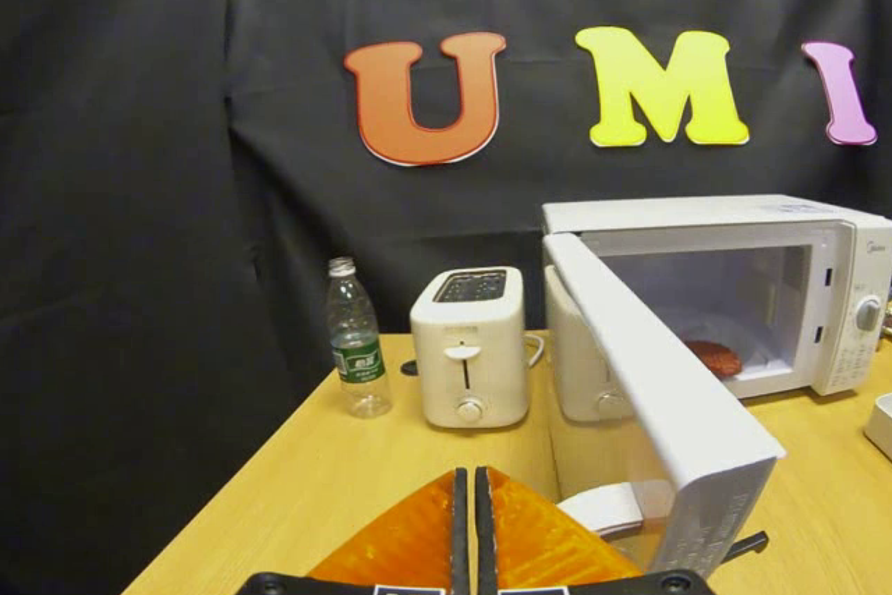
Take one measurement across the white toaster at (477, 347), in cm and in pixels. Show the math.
Physical span ≈ 10.6 cm
Edges: (416, 351), (524, 345)
Apparent span = √((524 − 416)² + (351 − 345)²) = 108 px
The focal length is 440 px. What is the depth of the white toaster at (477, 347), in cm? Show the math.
Depth = focal length × physical span ÷ apparent span = 440 × 10.6 ÷ 108 = 43.2 cm
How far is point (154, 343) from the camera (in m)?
0.595
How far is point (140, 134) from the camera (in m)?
0.539
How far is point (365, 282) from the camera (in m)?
0.790
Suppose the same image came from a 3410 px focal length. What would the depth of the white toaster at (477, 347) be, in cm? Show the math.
Depth = focal length × physical span ÷ apparent span = 3410 × 10.6 ÷ 108 = 334.7 cm
